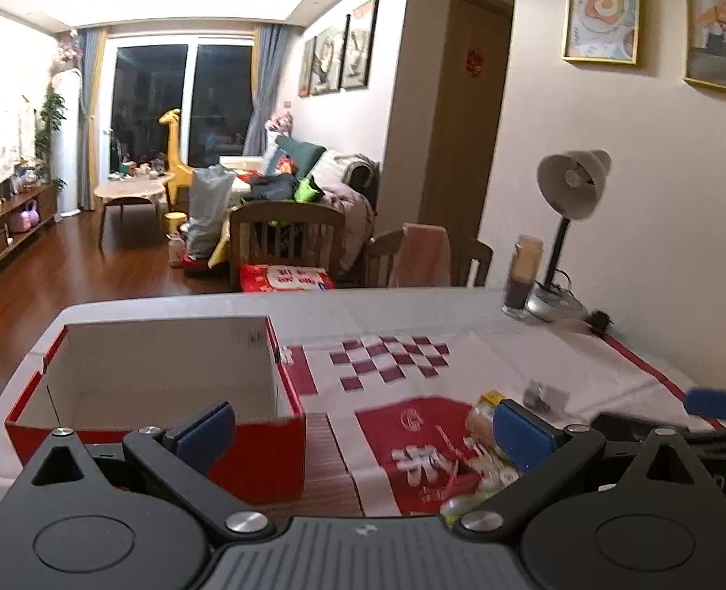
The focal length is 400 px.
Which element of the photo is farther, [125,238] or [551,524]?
[125,238]

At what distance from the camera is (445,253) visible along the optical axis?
4.394 ft

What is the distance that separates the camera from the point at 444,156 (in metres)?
2.430

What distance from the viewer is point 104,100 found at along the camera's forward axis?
368.5 cm

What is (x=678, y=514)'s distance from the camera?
0.154 ft

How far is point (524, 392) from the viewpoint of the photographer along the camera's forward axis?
557mm

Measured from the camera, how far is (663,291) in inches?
31.39

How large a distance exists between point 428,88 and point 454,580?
2539 mm

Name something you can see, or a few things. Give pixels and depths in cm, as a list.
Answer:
- open red cardboard box [154, 373]: 47.8 cm

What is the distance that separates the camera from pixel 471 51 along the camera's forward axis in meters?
2.199

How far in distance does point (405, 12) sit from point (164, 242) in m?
2.656

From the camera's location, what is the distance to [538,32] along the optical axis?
1.084m

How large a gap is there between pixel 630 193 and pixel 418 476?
932 mm

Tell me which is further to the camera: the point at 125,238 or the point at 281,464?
the point at 125,238

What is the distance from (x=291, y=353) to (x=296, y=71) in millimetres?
4510

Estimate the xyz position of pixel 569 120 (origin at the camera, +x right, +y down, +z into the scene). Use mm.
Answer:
(635, -546, 1044)

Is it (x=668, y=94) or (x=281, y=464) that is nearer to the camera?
(x=281, y=464)

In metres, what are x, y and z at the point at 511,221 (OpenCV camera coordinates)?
(0.523, -0.263, 1.341)
